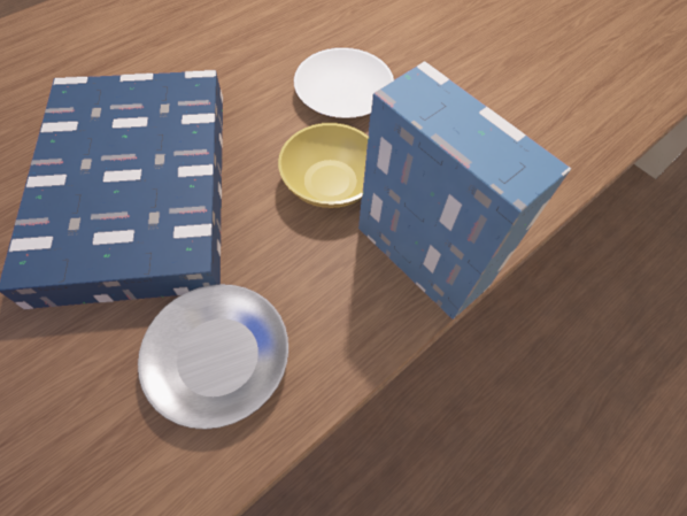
Input: I'd like the distance from the camera to the bowl at 325,164.
[A] 15.2 in
[B] 24.1 in
Output: B
Input: What depth would a depth sensor at the camera report for pixel 512,212?
[A] 26.2 in
[B] 51.5 in
[C] 6.8 in
[D] 13.4 in
Output: D
Input: How much deeper does pixel 210,136 sit in the image than the plate at 213,356?
[A] 1.7 in
[B] 2.4 in
[C] 3.4 in
[D] 4.8 in
Output: C
